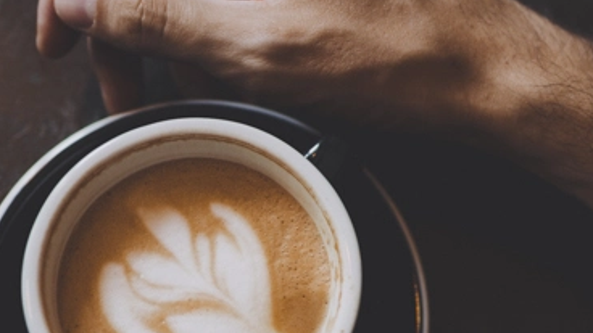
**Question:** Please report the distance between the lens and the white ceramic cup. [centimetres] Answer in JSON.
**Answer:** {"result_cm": 35.7}

